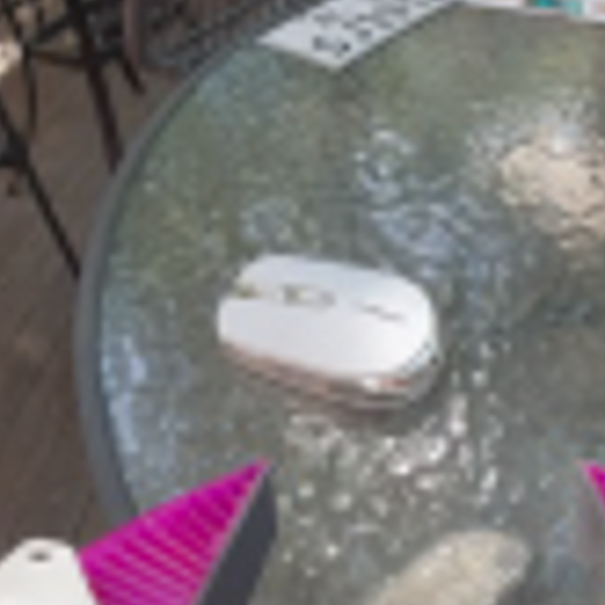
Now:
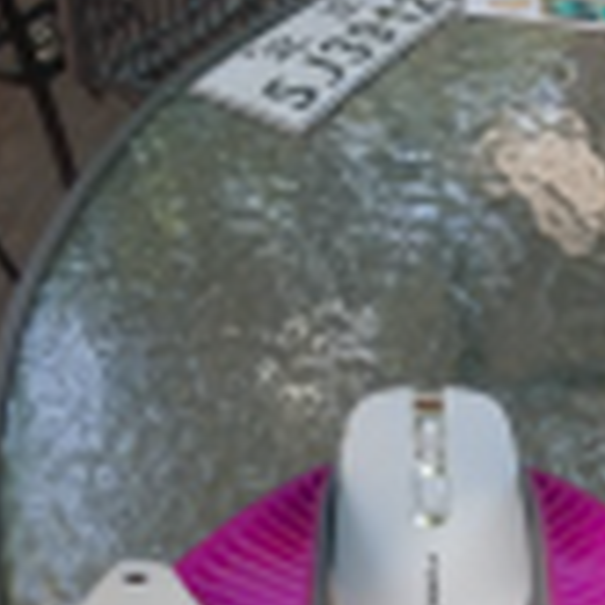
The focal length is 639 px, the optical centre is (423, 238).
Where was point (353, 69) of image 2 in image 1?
[376, 33]
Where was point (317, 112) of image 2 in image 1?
[348, 59]
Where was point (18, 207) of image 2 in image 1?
[61, 184]
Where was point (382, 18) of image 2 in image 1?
[400, 0]
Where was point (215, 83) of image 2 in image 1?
[274, 39]
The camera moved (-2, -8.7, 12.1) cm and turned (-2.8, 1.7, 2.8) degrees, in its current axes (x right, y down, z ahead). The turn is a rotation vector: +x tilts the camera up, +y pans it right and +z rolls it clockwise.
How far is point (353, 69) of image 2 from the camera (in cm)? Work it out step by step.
Match in image 1: (376, 33)
Lens distortion: too large to triangulate
Depth ≈ 36.4 cm
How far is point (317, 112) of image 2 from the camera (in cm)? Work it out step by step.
Match in image 1: (348, 59)
Lens distortion: too large to triangulate
Depth ≈ 33.5 cm
